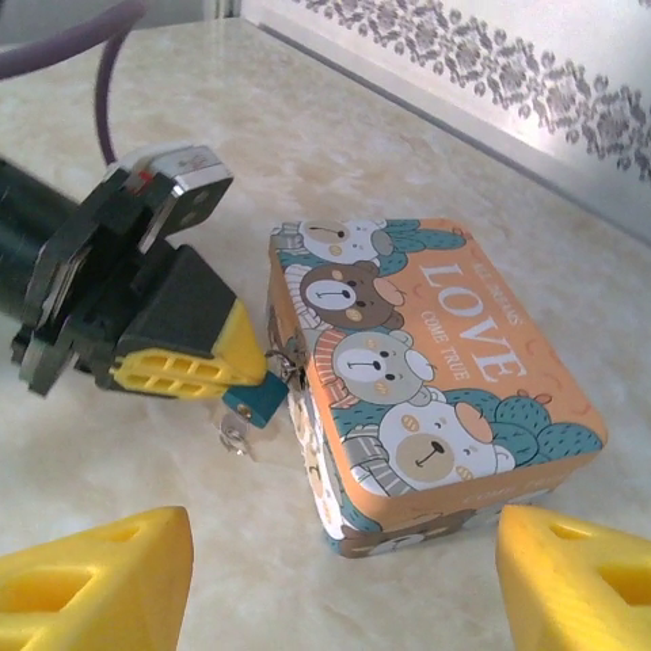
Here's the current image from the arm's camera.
Prompt: Distance of the box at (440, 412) from the lens?
A. 899 millimetres B. 236 millimetres C. 369 millimetres D. 576 millimetres
Response: B.

Prompt: Does the box lie on the left-hand or right-hand side of the gripper?
A. left B. right
Response: B.

